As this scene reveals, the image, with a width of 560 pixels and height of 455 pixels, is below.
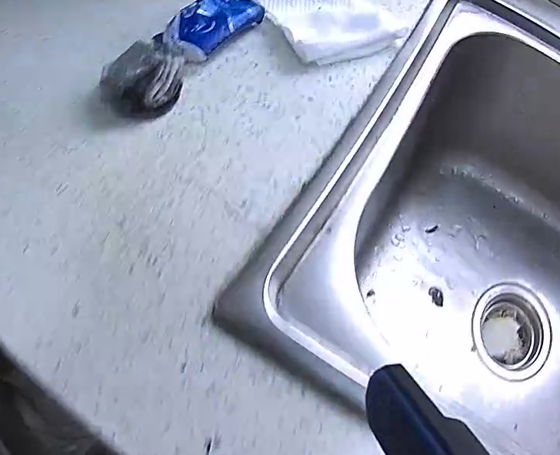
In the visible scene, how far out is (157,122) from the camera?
0.299m

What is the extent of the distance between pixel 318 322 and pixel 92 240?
0.449 ft

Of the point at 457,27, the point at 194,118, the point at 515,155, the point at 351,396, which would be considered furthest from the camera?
the point at 515,155

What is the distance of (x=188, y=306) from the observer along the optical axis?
24.2cm

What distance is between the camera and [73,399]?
21.2cm

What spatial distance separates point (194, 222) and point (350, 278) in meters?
0.095

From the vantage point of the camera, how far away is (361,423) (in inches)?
8.63

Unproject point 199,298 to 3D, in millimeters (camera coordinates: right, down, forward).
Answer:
(-42, 38, 244)

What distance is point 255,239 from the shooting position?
0.263 meters

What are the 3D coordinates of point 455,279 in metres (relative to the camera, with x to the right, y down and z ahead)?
(0.190, 0.053, 0.470)

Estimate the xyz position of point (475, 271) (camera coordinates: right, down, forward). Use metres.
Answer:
(0.217, 0.046, 0.477)

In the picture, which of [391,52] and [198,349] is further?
[391,52]

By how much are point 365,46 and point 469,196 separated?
0.259m

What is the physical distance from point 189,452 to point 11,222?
7.00 inches

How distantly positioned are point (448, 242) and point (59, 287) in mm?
396

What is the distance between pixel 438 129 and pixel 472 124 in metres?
0.046

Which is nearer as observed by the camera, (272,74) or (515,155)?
(272,74)

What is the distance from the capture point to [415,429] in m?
0.092

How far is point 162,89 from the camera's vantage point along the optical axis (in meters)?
0.288

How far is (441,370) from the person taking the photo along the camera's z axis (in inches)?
16.64

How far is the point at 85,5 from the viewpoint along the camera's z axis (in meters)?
0.363

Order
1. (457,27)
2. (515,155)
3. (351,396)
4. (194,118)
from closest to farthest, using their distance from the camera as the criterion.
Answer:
(351,396), (194,118), (457,27), (515,155)

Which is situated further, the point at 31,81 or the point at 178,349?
the point at 31,81
